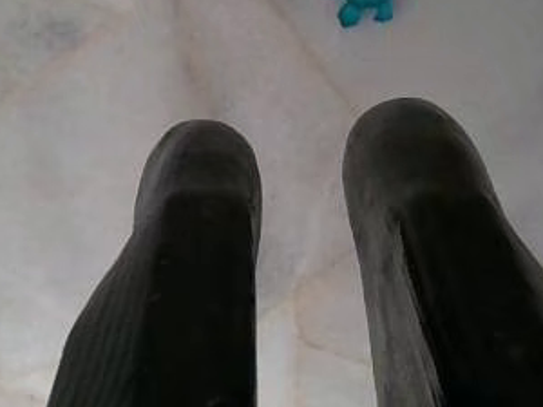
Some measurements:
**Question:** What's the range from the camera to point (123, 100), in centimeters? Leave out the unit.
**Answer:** 71.9

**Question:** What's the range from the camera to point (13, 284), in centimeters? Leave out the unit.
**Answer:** 75.3

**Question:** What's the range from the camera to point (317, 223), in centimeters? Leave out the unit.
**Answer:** 70.0

